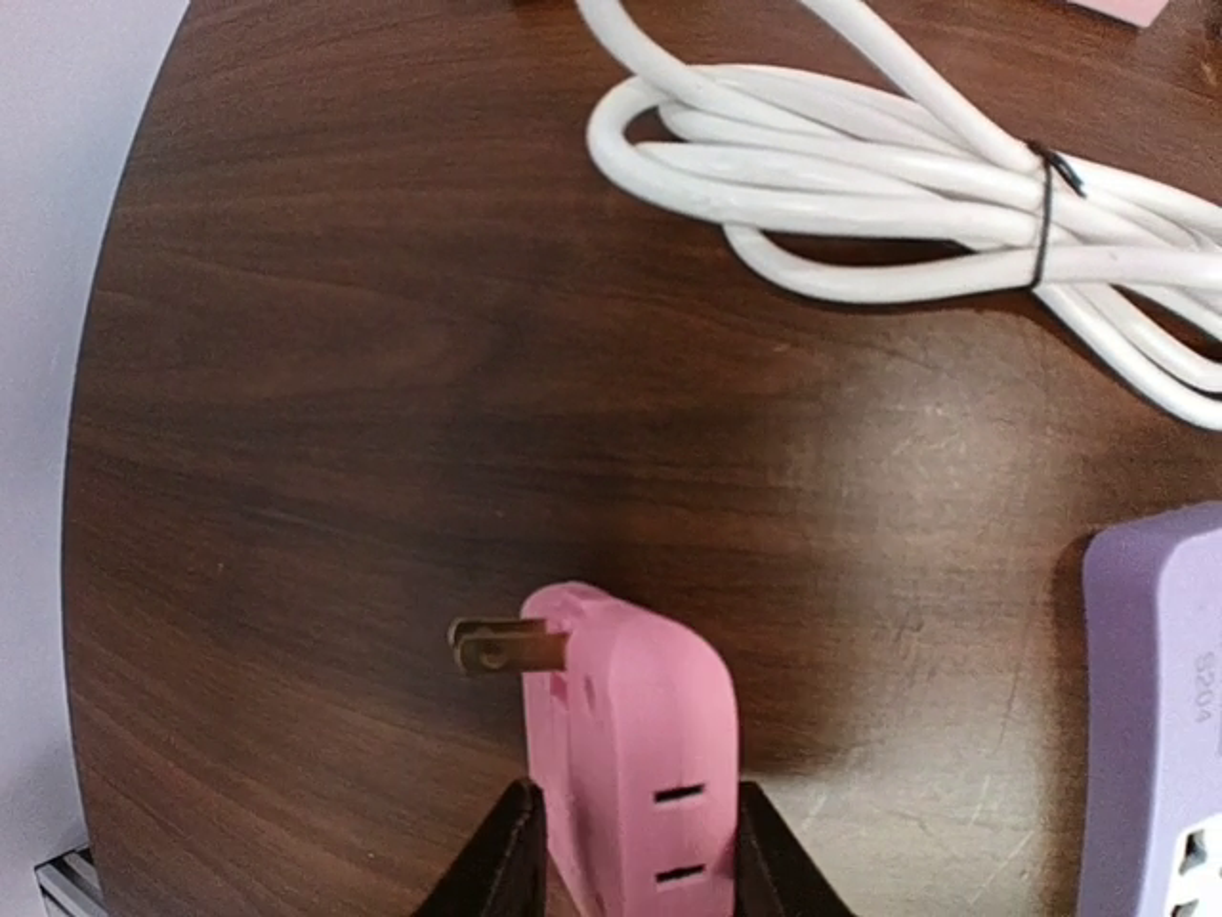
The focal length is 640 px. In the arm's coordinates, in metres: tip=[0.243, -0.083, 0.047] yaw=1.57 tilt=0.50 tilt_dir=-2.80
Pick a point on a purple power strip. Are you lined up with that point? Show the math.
Purple power strip: pixel (1148, 583)
Going straight down, the gripper lands at: (634, 810)
Error right in the picture ~ 0.093 m
Error up in the picture ~ 0.034 m
Picture right, in the arm's axes = (cos(yaw), sin(yaw)) = (cos(1.57), sin(1.57)) = (0.001, 1.000)
Picture up, in the arm's axes = (-sin(yaw), cos(yaw)) = (-1.000, 0.001)
Move = error right * picture right + error up * picture up = 0.093 * (0.001, 1.000) + 0.034 * (-1.000, 0.001) = (-0.034, 0.093) m
New position = tip + move = (0.243, -0.083) + (-0.034, 0.093) = (0.209, 0.010) m
Length of the move = sqrt((-0.034)**2 + 0.093**2) = 0.099 m
Lined up (within 0.02 m)? 0.099 >= 0.02, so no
